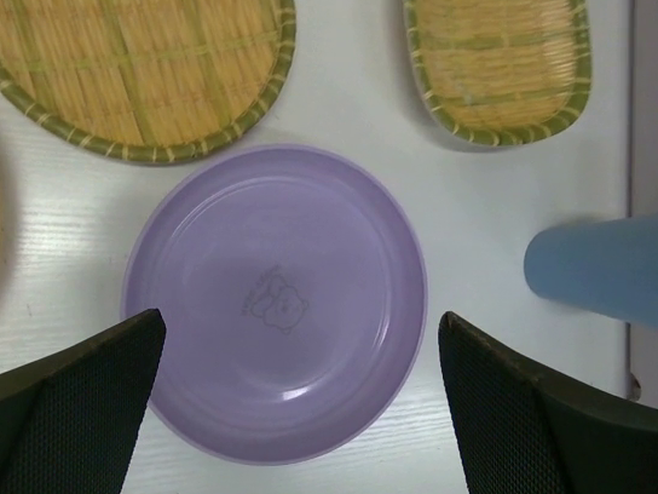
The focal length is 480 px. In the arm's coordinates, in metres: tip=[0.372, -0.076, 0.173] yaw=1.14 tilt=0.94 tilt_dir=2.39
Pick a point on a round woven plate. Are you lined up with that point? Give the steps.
Round woven plate: at (143, 65)
Going straight down, the gripper lands at: (208, 289)
Offset right in the picture ≈ -0.039 m
Offset up in the picture ≈ 0.128 m
Picture right, in the arm's axes = (cos(yaw), sin(yaw)) = (cos(1.14), sin(1.14)) = (0.418, 0.909)
Picture up, in the arm's axes = (-sin(yaw), cos(yaw)) = (-0.909, 0.418)
Move = offset right × picture right + offset up × picture up = -0.039 × (0.418, 0.909) + 0.128 × (-0.909, 0.418) = (-0.133, 0.018) m
Target = tip + move = (0.372, -0.076) + (-0.133, 0.018) = (0.239, -0.058) m
Distance to move = √((-0.133)² + 0.018²) = 0.134 m
Lined up (within 0.02 m)? 0.134 ≥ 0.02, so no
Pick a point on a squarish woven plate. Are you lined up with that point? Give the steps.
Squarish woven plate: at (498, 36)
Going straight down, the gripper lands at: (208, 289)
Offset right in the picture ≈ 0.221 m
Offset up in the picture ≈ 0.192 m
Picture right, in the arm's axes = (cos(yaw), sin(yaw)) = (cos(1.14), sin(1.14)) = (0.418, 0.909)
Picture up, in the arm's axes = (-sin(yaw), cos(yaw)) = (-0.909, 0.418)
Move = offset right × picture right + offset up × picture up = 0.221 × (0.418, 0.909) + 0.192 × (-0.909, 0.418) = (-0.082, 0.281) m
Target = tip + move = (0.372, -0.076) + (-0.082, 0.281) = (0.290, 0.205) m
Distance to move = √((-0.082)² + 0.281²) = 0.293 m
Lined up (within 0.02 m)? 0.293 ≥ 0.02, so no
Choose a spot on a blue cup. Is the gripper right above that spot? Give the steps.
Blue cup: at (633, 269)
Going straight down, the gripper lands at: (208, 289)
Offset right in the picture ≈ 0.253 m
Offset up in the picture ≈ 0.013 m
Picture right, in the arm's axes = (cos(yaw), sin(yaw)) = (cos(1.14), sin(1.14)) = (0.418, 0.909)
Picture up, in the arm's axes = (-sin(yaw), cos(yaw)) = (-0.909, 0.418)
Move = offset right × picture right + offset up × picture up = 0.253 × (0.418, 0.909) + 0.013 × (-0.909, 0.418) = (0.094, 0.235) m
Target = tip + move = (0.372, -0.076) + (0.094, 0.235) = (0.466, 0.159) m
Distance to move = √(0.094² + 0.235²) = 0.253 m
Lined up (within 0.02 m)? 0.253 ≥ 0.02, so no
